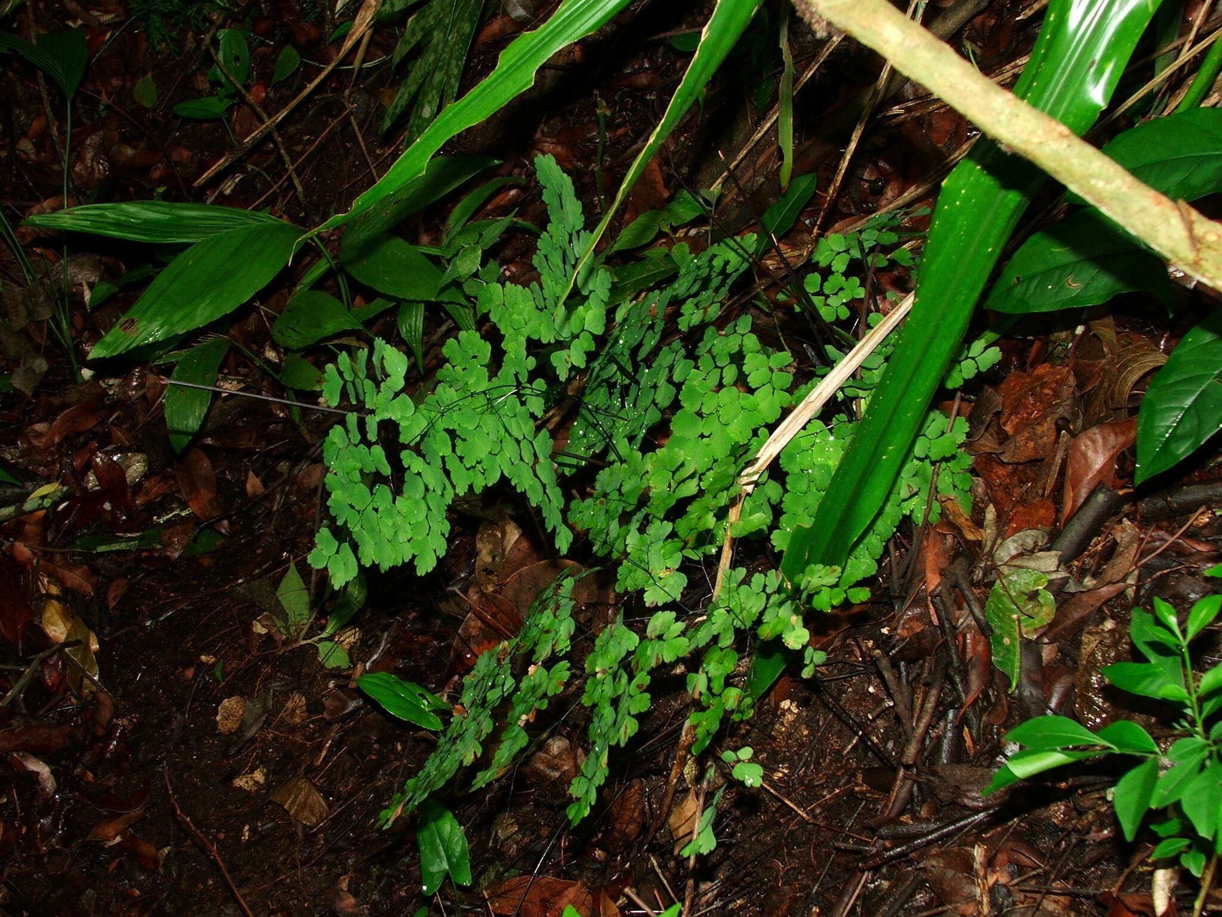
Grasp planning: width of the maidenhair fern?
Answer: 0.413 m
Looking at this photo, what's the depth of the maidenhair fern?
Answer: 0.631 m
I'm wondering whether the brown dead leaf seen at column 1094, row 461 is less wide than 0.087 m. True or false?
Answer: true
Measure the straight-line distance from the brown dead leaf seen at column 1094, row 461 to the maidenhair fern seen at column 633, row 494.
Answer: 0.297 m
